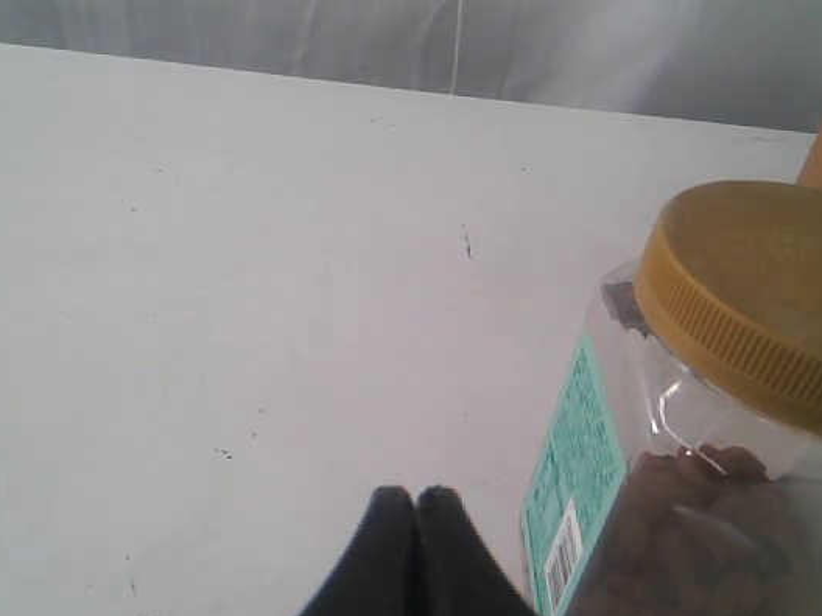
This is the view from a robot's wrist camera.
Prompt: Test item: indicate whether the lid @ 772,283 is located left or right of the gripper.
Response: right

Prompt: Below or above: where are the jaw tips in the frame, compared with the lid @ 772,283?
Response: below

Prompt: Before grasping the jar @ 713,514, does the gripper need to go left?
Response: no

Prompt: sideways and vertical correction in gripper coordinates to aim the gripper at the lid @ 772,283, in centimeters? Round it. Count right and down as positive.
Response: 8, -2

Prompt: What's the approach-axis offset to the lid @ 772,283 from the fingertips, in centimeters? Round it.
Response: 7

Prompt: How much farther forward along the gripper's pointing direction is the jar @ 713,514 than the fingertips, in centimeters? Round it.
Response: 6

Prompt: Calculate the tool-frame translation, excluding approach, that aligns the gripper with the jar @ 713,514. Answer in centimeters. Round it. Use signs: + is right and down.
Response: 7, 3

